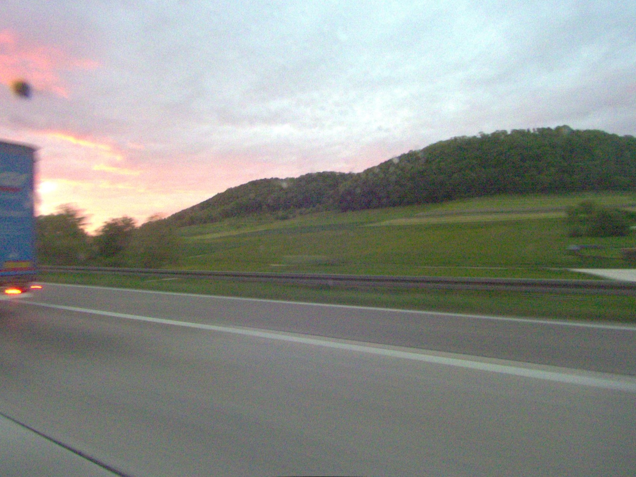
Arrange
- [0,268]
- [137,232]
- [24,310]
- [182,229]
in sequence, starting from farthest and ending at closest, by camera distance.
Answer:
[182,229] > [137,232] > [24,310] > [0,268]

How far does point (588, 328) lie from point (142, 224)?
3211 inches

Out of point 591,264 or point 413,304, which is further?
point 591,264

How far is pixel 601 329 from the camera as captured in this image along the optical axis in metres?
7.11

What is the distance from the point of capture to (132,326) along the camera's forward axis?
7.53m

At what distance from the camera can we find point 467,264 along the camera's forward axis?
74.7m

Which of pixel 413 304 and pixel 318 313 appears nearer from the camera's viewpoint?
pixel 318 313

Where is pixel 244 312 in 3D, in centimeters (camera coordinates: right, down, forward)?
(-173, 166, 912)

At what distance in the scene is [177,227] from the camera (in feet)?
222

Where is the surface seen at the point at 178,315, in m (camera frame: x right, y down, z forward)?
(-3.13, 1.67, 8.72)

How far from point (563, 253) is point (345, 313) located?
8123 cm

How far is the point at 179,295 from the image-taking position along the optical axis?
12.9 metres

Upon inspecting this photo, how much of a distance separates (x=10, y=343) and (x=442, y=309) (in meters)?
8.65

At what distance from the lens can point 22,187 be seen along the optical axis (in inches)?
337

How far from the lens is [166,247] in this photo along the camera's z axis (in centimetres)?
6311

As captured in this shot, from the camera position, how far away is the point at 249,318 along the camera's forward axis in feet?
27.4

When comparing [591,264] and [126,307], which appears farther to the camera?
[591,264]

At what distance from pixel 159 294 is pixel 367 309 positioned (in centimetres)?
732

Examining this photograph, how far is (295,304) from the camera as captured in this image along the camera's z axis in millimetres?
10364

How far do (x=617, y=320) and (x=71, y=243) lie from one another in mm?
30470

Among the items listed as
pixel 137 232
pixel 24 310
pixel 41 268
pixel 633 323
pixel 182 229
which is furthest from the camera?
pixel 182 229

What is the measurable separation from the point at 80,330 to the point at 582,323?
9.71 metres

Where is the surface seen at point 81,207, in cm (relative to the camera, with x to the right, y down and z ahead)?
(-1684, -210, 2778)
